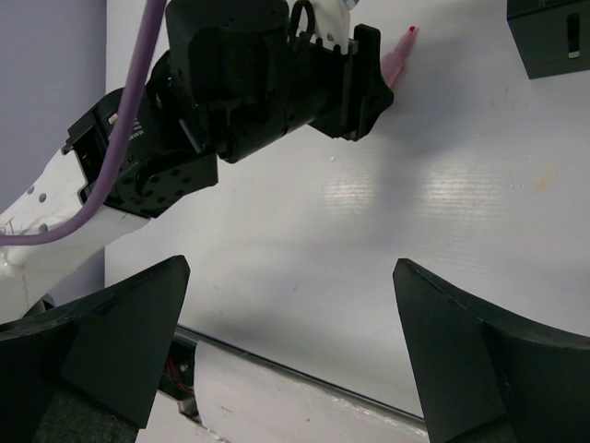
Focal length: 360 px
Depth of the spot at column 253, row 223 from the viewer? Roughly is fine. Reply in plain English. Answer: The spot at column 253, row 223 sits about 53 cm away.
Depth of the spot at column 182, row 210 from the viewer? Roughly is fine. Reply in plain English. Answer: The spot at column 182, row 210 sits about 63 cm away.
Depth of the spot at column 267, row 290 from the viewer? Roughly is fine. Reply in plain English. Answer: The spot at column 267, row 290 sits about 51 cm away.
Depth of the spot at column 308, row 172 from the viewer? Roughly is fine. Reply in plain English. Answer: The spot at column 308, row 172 sits about 47 cm away.
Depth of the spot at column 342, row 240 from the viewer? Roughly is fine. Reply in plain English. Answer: The spot at column 342, row 240 sits about 44 cm away.
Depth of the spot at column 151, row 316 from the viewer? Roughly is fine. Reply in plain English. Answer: The spot at column 151, row 316 sits about 12 cm away.
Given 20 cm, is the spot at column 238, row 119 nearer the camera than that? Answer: No
